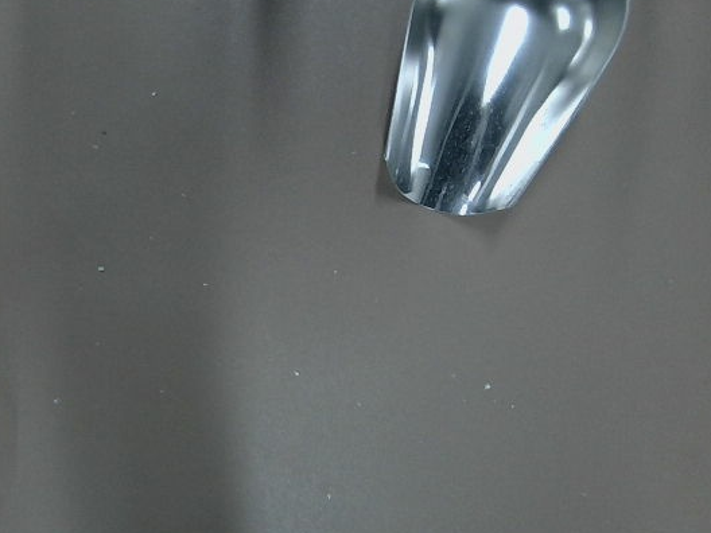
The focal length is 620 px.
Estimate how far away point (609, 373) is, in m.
0.338
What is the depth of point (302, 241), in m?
0.332
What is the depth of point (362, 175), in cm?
33.1
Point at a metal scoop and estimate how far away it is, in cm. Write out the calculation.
Position in the image: (519, 18)
Opposite edges: (405, 50), (591, 87)
Size in pixels = sqrt((591 - 405)**2 + (87 - 50)**2) = 190 px
Physical size ~ 9.1 cm
Distance = focal length * physical size / size in pixels = 620 * 9.1 / 190 = 29.7 cm
